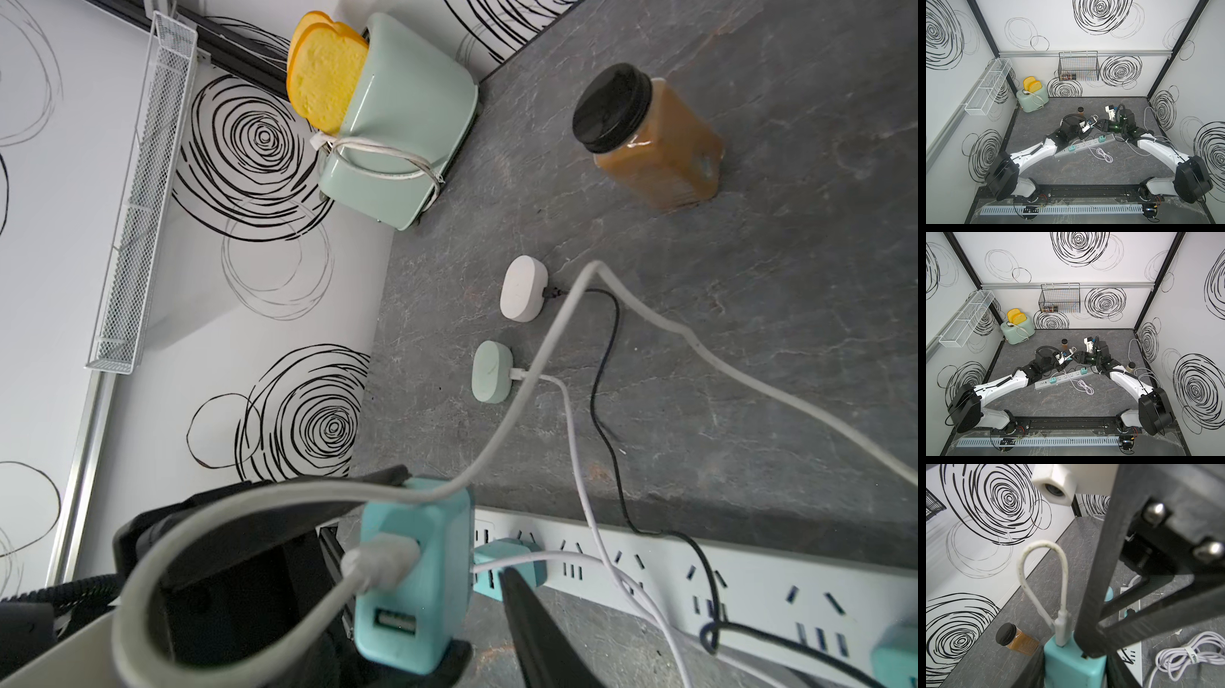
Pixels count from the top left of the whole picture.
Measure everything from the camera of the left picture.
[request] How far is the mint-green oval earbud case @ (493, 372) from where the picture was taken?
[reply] roughly 40.0 cm
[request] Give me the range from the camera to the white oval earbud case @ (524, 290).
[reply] roughly 39.4 cm
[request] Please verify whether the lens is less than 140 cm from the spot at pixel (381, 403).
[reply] yes
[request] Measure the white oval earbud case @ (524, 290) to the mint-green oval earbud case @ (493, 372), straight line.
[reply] roughly 8.3 cm
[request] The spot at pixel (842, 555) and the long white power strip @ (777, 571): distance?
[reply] roughly 3.4 cm
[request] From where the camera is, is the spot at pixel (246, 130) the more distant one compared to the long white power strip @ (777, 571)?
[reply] yes
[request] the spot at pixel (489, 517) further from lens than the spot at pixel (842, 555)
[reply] yes
